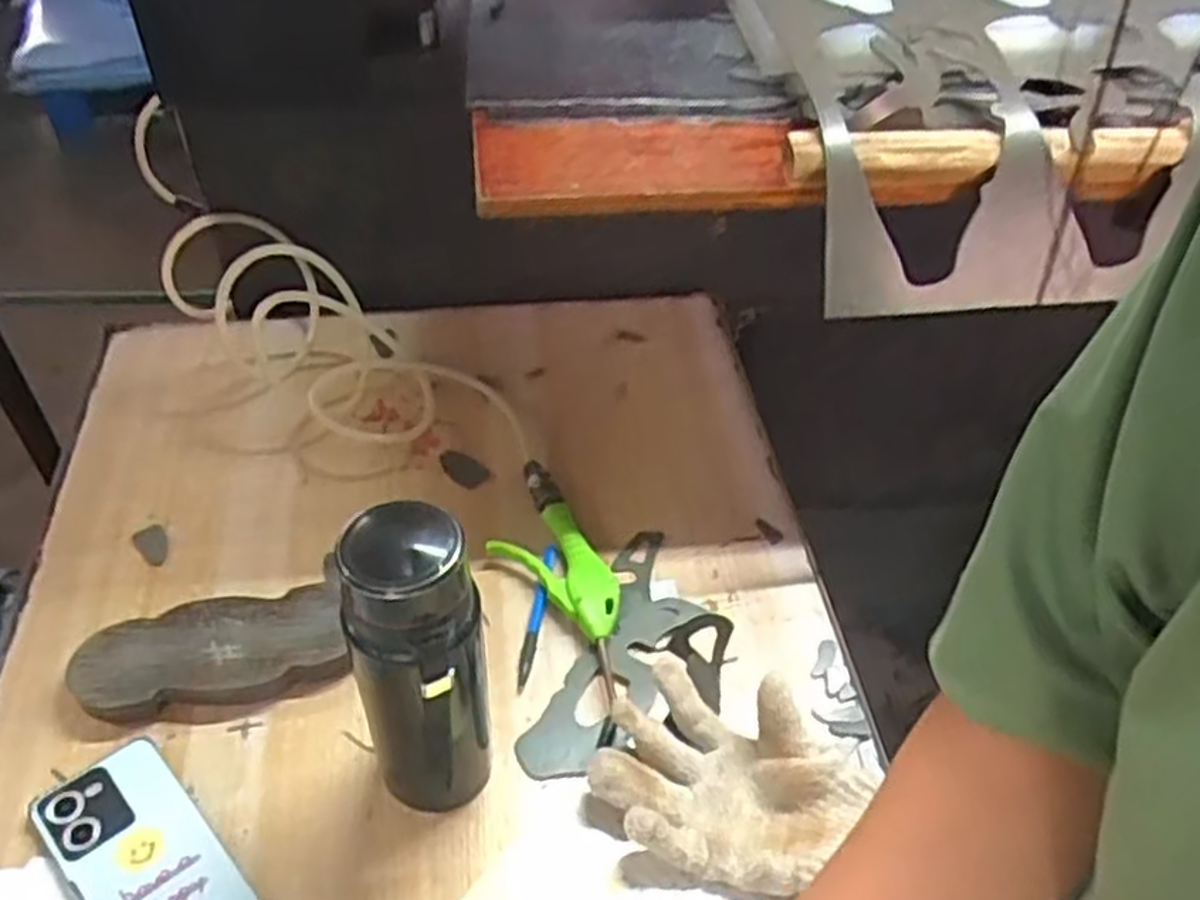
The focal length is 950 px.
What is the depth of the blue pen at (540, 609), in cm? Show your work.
Edges: (553, 544), (520, 691)
Actual size across the view ≈ 11.1 cm
Size in pixels = sqrt((553 - 520)^2 + (691 - 544)^2) = 151 px
Depth = focal length * actual size / size in pixels = 950 * 11.1 / 151 = 69.8 cm
